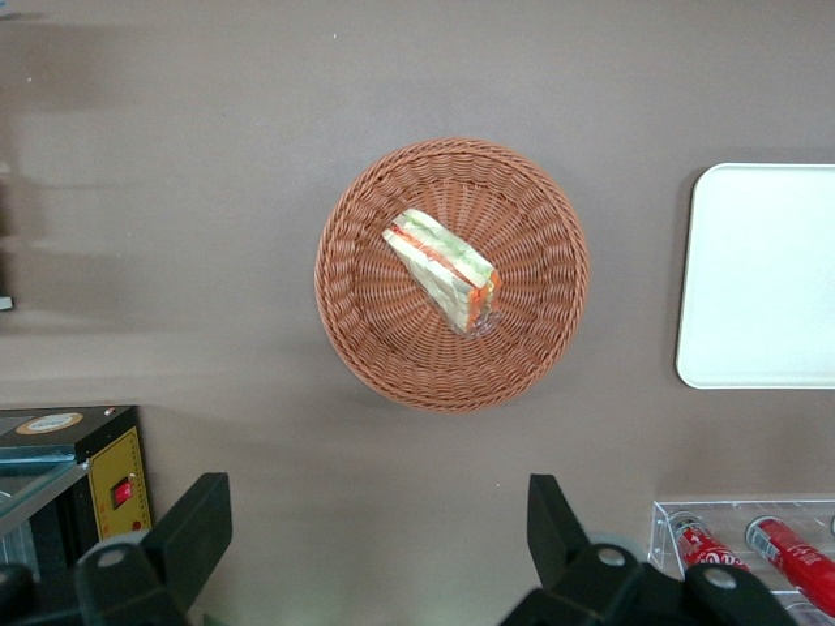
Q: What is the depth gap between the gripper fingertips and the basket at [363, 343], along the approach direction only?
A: 409 mm
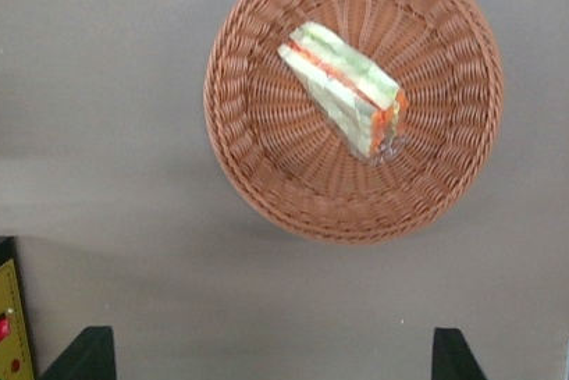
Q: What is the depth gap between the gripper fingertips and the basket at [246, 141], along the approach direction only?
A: 408 mm
